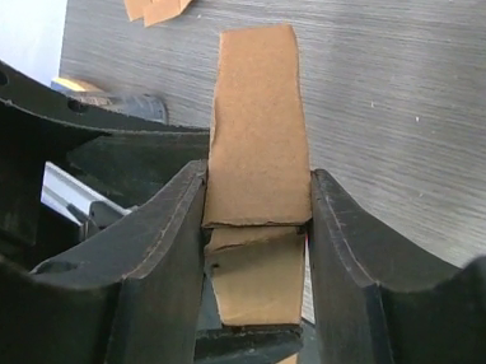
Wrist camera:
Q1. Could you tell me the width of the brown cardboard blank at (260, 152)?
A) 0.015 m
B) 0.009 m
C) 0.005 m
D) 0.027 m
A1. D

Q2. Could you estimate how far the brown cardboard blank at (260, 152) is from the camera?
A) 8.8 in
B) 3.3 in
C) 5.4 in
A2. C

